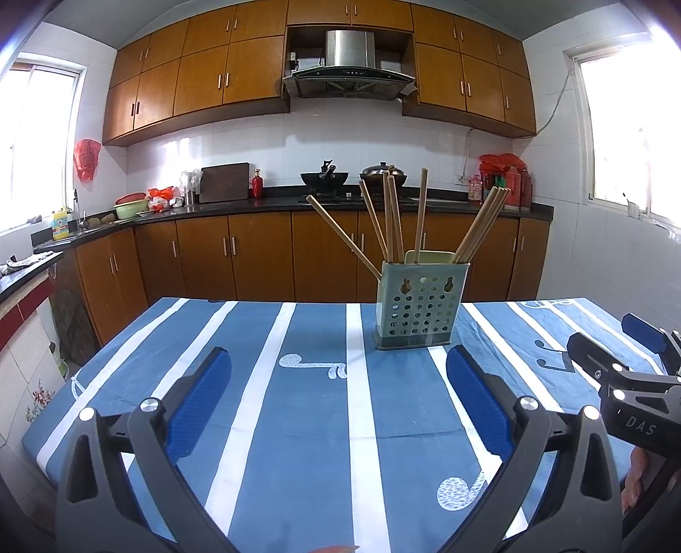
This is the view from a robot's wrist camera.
Is it the case that the spot at pixel [276, 375] is closer to the camera than the spot at pixel [294, 259]? Answer yes or no.
Answer:
Yes.
Is it the case that the spot at pixel [324, 491] is closer to the camera than the spot at pixel [297, 297]? Answer yes or no.
Answer:
Yes.
Is it the case that the spot at pixel [313, 357] is closer to the camera than the spot at pixel [550, 188]? Answer yes or no.
Answer:
Yes.
How far away from the viewer does the spot at pixel [358, 148] sit? (in meters) Reply in plain English.
Answer:
Depth: 1.85 m.
Length of the straight line joining the spot at pixel [297, 297] and the spot at pixel [358, 148]? (in meters) Reply in plain English.
Answer:
Looks like 1.21 m.
The spot at pixel [294, 259] from the spot at pixel [276, 375], distance? (in meters) Reply in plain English.
Answer:
Close to 1.23 m.
